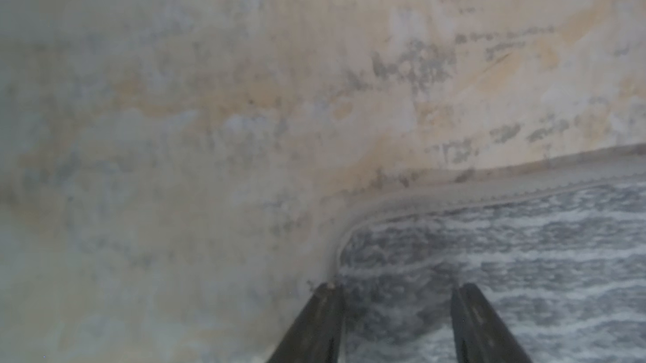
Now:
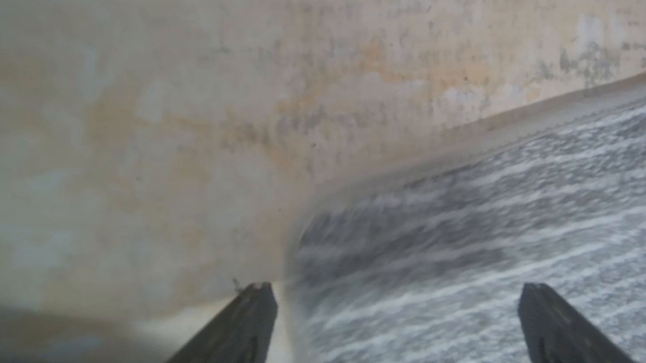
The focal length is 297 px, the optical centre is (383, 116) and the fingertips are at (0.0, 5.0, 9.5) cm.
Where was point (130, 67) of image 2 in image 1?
out of view
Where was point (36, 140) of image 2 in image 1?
out of view
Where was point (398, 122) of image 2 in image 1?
[172, 161]
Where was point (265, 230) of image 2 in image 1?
[24, 301]
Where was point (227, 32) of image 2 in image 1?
out of view
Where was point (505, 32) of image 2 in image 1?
[294, 43]
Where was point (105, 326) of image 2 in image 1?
out of view
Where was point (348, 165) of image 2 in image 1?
[117, 216]
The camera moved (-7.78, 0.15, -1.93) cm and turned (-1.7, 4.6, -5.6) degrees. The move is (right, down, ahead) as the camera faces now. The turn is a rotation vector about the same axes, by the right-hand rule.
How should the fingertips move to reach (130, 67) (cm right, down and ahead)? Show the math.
Match in image 1: out of view, so can't triangulate
Depth by eye ≈ 8.7 cm
Right of the camera = (x - centre x) × depth / focal length = (130 - 383) × 8.7 / 297 = -7.4 cm
Down from the camera = (y - centre y) × depth / focal length = (67 - 116) × 8.7 / 297 = -1.4 cm
From the fingertips = (right, down, depth) - fingertips = (-7.4, -1.4, 8.7) - (0.0, 5.0, 9.5) = (-7.4, -6.4, -0.8) cm
Between the fingers? no
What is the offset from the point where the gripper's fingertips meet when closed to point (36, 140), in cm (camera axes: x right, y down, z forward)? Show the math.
Match in image 1: out of view, so can't triangulate
Depth by eye ≈ 8.4 cm
Right of the camera = (x - centre x) × depth / focal length = (36 - 383) × 8.4 / 297 = -9.8 cm
Down from the camera = (y - centre y) × depth / focal length = (140 - 116) × 8.4 / 297 = 0.7 cm
From the fingertips = (right, down, depth) - fingertips = (-9.8, 0.7, 8.4) - (0.0, 5.0, 9.5) = (-9.8, -4.3, -1.1) cm
Between the fingers? no
